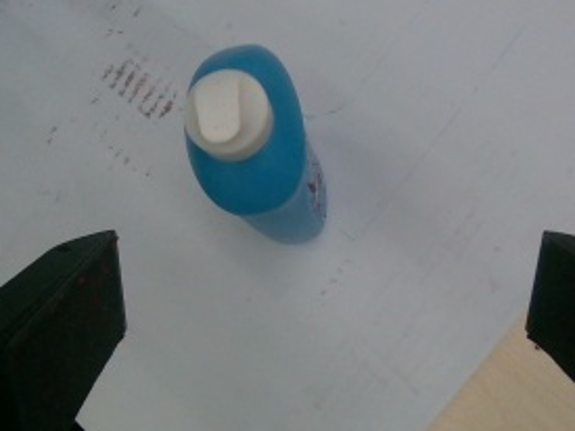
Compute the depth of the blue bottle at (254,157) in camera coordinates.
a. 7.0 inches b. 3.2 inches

a. 7.0 inches

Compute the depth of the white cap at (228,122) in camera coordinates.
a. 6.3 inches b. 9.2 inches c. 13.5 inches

a. 6.3 inches

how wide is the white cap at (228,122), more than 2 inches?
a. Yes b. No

b. No

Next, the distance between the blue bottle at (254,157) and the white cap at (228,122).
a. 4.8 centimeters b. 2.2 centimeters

b. 2.2 centimeters

